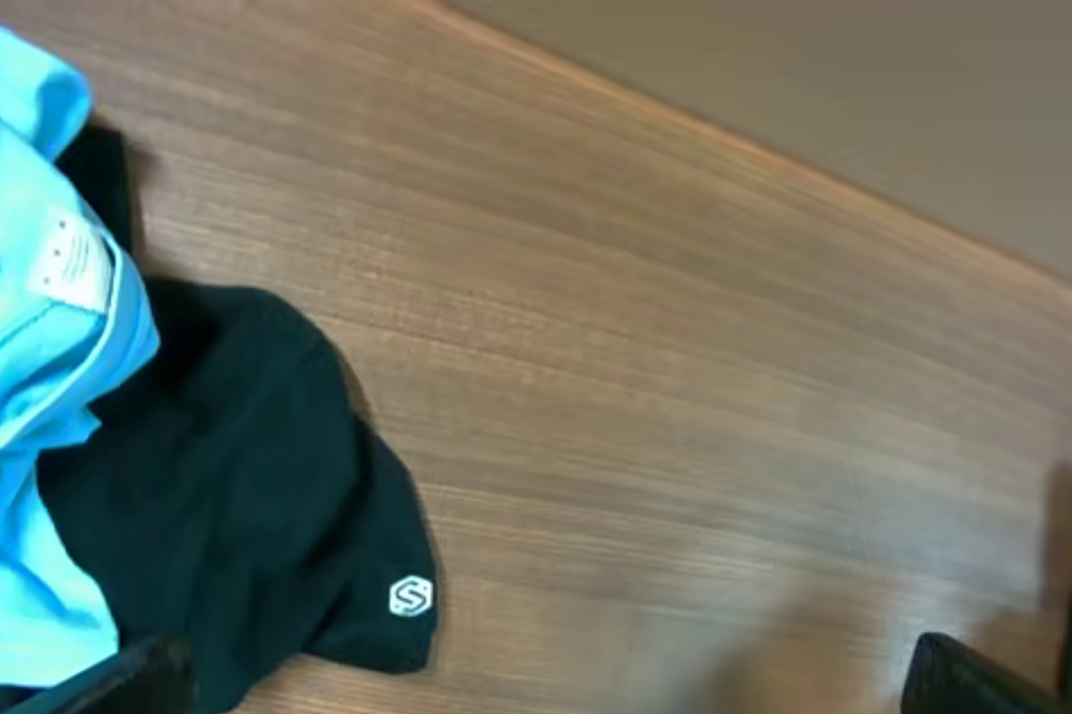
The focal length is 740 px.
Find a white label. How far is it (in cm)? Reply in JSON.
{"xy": [69, 279], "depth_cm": 22.7}
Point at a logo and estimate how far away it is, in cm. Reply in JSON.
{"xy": [411, 590], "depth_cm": 31.5}
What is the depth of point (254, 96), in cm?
34.6
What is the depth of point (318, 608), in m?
0.295
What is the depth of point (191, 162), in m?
0.332
